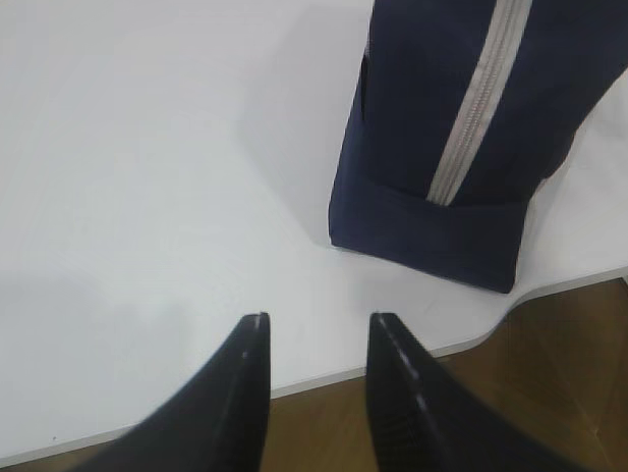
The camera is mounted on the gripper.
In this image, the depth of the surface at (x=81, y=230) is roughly 41 cm.
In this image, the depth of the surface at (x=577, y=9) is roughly 23 cm.
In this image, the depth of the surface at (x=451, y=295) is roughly 37 cm.
